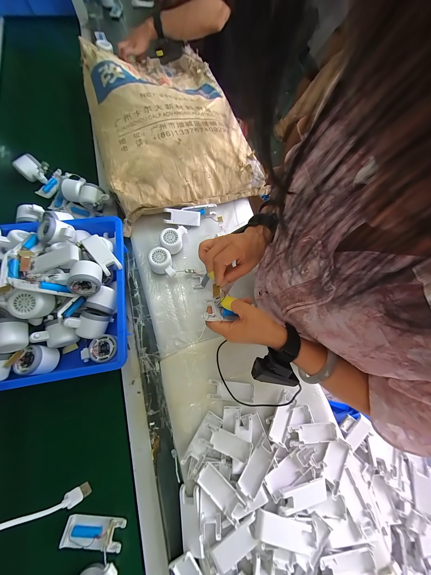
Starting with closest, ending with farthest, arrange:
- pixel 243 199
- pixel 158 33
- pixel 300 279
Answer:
1. pixel 300 279
2. pixel 243 199
3. pixel 158 33

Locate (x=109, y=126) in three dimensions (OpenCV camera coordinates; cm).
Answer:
(-29.1, -44.3, 55.2)

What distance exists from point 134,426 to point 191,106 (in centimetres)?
84.8

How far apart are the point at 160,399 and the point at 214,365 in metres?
0.14

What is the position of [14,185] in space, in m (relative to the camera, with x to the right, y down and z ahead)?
(-0.553, -0.279, 0.549)

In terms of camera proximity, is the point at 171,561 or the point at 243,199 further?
the point at 243,199

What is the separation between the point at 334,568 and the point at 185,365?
443mm

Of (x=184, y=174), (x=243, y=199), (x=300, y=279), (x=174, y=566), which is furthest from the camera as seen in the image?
(x=243, y=199)

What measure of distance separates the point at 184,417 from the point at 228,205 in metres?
0.58

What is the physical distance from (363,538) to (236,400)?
0.32 m

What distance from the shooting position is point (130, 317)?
50.1cm

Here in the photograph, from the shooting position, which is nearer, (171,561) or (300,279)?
(300,279)

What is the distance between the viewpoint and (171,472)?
40.4cm

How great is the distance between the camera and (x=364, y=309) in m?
0.22

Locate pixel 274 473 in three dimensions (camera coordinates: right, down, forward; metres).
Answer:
(0.117, 0.371, 0.398)

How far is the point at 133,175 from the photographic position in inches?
20.28

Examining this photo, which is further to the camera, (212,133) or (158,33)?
(158,33)

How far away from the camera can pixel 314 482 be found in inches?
15.29

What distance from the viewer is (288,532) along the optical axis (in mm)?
359

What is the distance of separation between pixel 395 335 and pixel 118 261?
1.607ft

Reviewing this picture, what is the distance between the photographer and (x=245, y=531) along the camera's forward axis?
0.36m

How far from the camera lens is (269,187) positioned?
629mm

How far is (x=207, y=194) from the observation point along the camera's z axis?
580 mm
